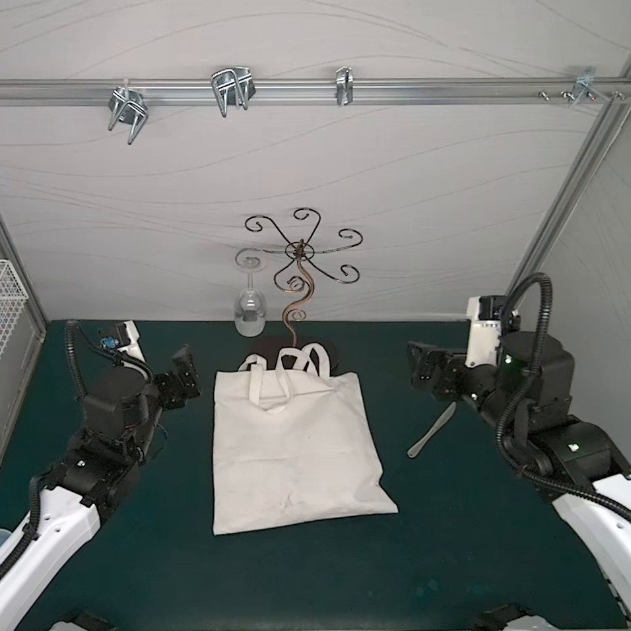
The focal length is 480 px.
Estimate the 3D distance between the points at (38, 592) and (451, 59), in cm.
98.5
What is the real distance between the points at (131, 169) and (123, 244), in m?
0.185
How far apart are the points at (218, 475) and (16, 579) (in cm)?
50.7
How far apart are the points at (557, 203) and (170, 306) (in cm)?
88.7
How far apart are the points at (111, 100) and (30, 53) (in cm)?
15.8
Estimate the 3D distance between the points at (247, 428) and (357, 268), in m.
0.389
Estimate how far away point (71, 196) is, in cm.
100.9
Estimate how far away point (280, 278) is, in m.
0.856
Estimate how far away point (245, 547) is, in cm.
87.7
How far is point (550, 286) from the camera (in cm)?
46.5
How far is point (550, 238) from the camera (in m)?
1.054
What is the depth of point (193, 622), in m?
0.804
